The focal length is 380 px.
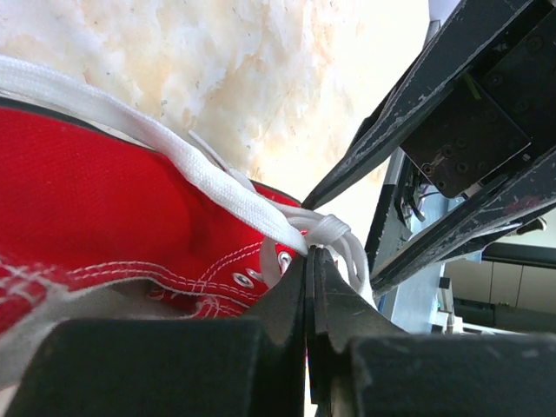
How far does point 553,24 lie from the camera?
0.127 m

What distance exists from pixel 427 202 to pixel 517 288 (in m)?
4.316

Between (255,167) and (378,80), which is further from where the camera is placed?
(378,80)

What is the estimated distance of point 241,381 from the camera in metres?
0.035

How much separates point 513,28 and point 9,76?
168 millimetres

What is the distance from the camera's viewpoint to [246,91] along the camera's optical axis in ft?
0.673

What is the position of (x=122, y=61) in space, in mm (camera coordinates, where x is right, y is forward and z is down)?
(-56, 142, -54)

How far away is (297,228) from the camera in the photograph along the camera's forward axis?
139 mm

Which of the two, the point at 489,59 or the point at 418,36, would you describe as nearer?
the point at 489,59

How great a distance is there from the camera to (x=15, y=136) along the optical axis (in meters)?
0.081

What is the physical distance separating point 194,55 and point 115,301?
10.8 centimetres

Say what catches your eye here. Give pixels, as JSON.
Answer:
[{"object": "white lace", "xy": [234, 195]}]

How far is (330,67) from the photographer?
29.4 cm

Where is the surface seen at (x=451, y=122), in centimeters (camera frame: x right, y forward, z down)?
(8.0, 16.6, -4.0)

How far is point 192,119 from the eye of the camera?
173 millimetres

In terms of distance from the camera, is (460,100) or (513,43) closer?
(513,43)

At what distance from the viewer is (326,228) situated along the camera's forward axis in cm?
14.1

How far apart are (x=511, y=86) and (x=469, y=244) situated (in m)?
0.072
